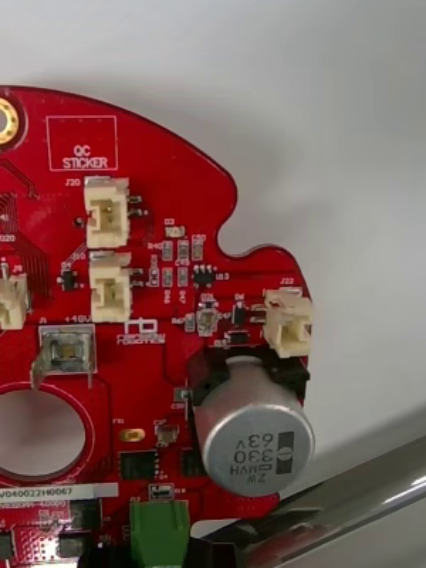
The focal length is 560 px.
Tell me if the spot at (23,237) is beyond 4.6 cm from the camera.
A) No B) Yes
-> B
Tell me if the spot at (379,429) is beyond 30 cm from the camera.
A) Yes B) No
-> B
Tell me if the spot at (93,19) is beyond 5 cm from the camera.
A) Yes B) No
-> A
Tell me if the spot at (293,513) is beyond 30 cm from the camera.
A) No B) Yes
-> A
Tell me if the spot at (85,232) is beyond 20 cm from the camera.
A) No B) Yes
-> A
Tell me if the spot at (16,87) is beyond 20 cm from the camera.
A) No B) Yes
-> A
